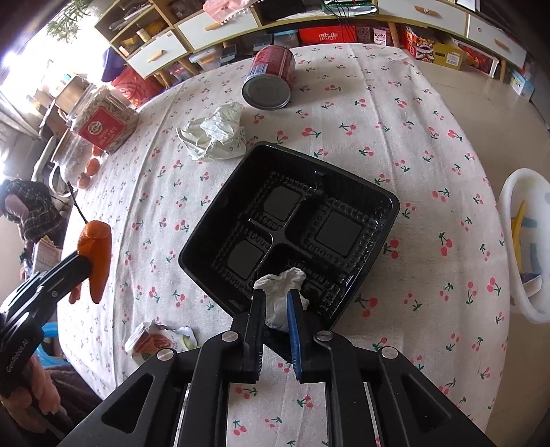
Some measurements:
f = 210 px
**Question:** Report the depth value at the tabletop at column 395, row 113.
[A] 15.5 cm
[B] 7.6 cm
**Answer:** [A] 15.5 cm

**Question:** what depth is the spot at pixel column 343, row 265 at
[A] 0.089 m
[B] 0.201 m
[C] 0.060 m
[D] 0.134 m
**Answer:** [D] 0.134 m

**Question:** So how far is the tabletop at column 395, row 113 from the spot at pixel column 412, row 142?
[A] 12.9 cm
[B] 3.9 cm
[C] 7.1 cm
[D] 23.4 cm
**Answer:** [B] 3.9 cm

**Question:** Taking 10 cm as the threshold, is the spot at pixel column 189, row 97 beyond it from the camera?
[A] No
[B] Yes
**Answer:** [B] Yes

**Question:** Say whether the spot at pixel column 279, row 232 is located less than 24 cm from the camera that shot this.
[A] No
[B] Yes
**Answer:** [B] Yes

